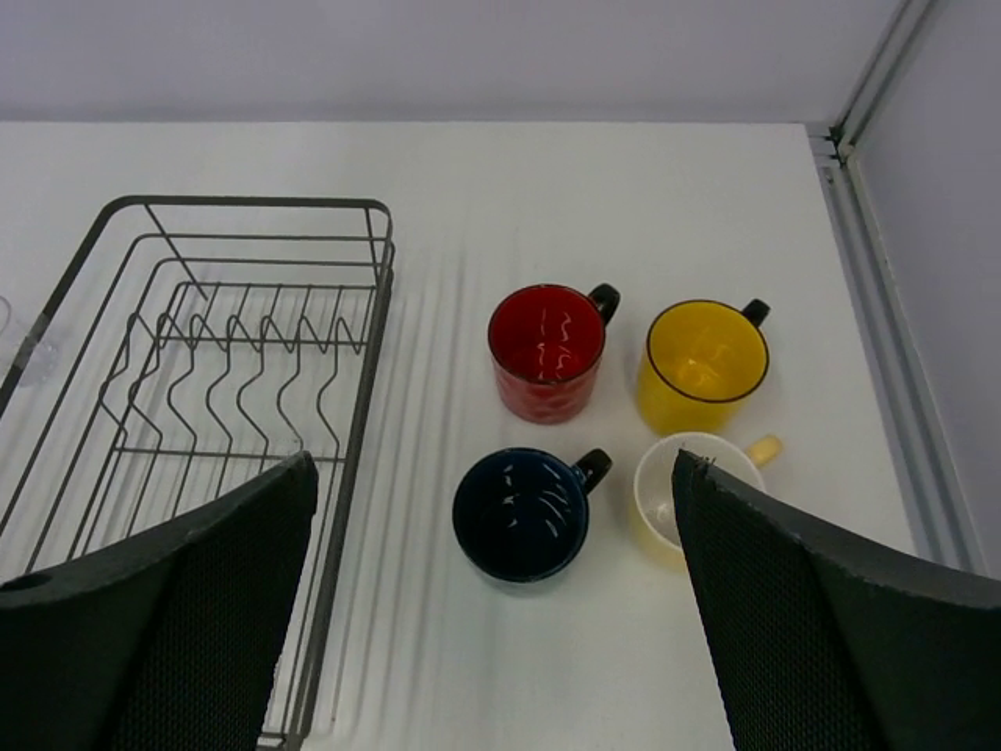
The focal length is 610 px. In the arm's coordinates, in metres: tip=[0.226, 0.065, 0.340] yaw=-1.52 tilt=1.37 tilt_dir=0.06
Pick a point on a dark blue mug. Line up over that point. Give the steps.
Dark blue mug: at (520, 509)
Spot straight below the gripper: (519, 630)
Gap right in the picture ≈ 0.003 m
Gap up in the picture ≈ 0.079 m
Picture right, in the arm's axes = (cos(yaw), sin(yaw)) = (cos(-1.52), sin(-1.52)) = (0.051, -0.999)
Picture up, in the arm's axes = (-sin(yaw), cos(yaw)) = (0.999, 0.051)
Move = gap right · picture right + gap up · picture up = 0.003 · (0.051, -0.999) + 0.079 · (0.999, 0.051) = (0.079, 0.001) m
Goal = tip + move = (0.226, 0.065) + (0.079, 0.001) = (0.305, 0.066) m
Length of the move = √(0.079² + 0.001²) = 0.079 m
Already lined up (within 0.02 m)? 0.079 ≥ 0.02, so no
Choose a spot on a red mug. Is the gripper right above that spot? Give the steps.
Red mug: at (548, 327)
Spot straight below the gripper: (519, 630)
Gap right in the picture ≈ 0.029 m
Gap up in the picture ≈ 0.225 m
Picture right, in the arm's axes = (cos(yaw), sin(yaw)) = (cos(-1.52), sin(-1.52)) = (0.051, -0.999)
Picture up, in the arm's axes = (-sin(yaw), cos(yaw)) = (0.999, 0.051)
Move = gap right · picture right + gap up · picture up = 0.029 · (0.051, -0.999) + 0.225 · (0.999, 0.051) = (0.226, -0.017) m
Goal = tip + move = (0.226, 0.065) + (0.226, -0.017) = (0.452, 0.048) m
Length of the move = √(0.226² + (-0.017)²) = 0.227 m
Lined up (within 0.02 m)? 0.227 ≥ 0.02, so no
